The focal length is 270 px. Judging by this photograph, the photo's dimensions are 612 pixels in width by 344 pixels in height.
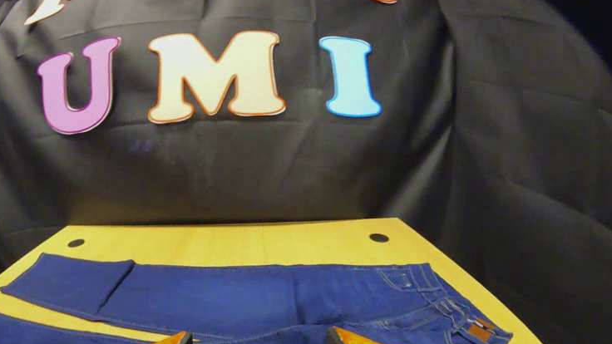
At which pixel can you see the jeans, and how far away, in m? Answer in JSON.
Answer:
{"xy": [257, 304], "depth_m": 0.363}

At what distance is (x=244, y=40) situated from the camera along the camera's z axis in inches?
24.60

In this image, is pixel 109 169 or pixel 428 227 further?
pixel 428 227

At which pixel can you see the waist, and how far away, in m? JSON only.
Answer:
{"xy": [465, 325], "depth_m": 0.310}

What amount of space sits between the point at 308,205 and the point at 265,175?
153 millimetres

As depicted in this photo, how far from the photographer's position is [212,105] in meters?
0.629

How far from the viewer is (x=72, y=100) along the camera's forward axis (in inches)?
20.48

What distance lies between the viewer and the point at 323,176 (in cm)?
72.3

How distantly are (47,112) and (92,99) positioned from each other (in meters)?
0.182

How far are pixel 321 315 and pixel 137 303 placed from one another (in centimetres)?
30.9

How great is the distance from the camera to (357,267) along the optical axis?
492mm

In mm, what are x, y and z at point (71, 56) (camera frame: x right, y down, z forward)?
(-624, -440, 472)

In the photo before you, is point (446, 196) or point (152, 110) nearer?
point (152, 110)

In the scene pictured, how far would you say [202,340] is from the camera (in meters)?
0.270

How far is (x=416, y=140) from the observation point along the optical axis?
76.7 centimetres

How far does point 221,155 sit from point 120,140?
0.288 meters

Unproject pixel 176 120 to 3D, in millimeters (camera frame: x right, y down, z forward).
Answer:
(-319, -164, 614)

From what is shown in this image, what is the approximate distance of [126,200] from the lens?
0.618 metres

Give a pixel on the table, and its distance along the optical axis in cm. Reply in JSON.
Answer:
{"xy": [240, 242], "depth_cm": 59.4}
